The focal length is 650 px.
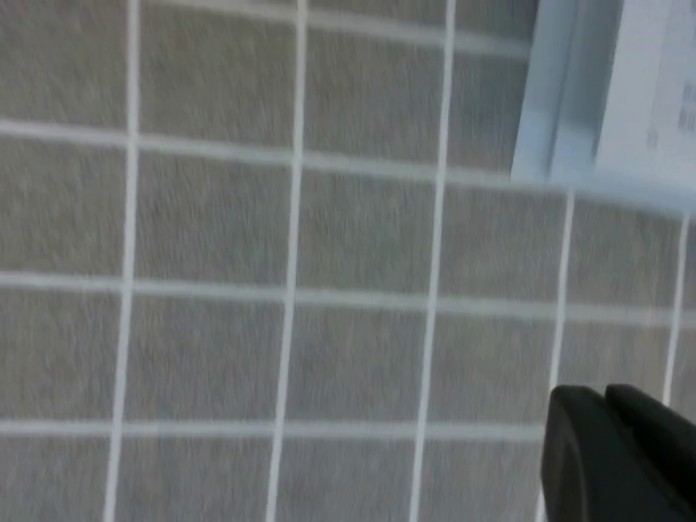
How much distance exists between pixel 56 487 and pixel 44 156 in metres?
0.108

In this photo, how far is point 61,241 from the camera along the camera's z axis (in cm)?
21.5

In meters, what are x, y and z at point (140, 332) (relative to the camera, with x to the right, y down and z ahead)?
(-0.068, 0.021, 0.222)

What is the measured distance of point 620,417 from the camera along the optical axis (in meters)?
0.099

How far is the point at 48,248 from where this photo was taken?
0.214 metres

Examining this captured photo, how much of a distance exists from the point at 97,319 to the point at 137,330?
1.3cm

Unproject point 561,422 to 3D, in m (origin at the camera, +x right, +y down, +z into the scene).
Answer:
(0.035, 0.025, 0.106)

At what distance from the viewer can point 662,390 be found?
26.9 centimetres

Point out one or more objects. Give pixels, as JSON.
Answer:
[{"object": "booklet", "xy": [609, 98]}]

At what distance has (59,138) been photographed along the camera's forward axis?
0.213m

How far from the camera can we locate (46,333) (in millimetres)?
215

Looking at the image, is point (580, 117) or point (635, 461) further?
point (580, 117)

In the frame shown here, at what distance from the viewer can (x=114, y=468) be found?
0.221 metres

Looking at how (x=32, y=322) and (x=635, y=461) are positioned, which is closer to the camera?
(x=635, y=461)

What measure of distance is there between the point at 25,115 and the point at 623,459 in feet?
0.654

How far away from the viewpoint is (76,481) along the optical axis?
0.218 m

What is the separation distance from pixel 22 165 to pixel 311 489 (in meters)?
0.147
